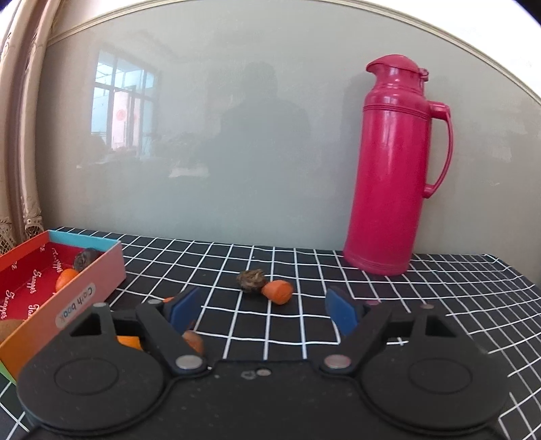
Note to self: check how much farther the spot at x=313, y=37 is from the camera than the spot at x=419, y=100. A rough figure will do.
about 3 inches

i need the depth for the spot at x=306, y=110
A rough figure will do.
about 17 inches

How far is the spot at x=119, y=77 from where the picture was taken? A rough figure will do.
about 17 inches

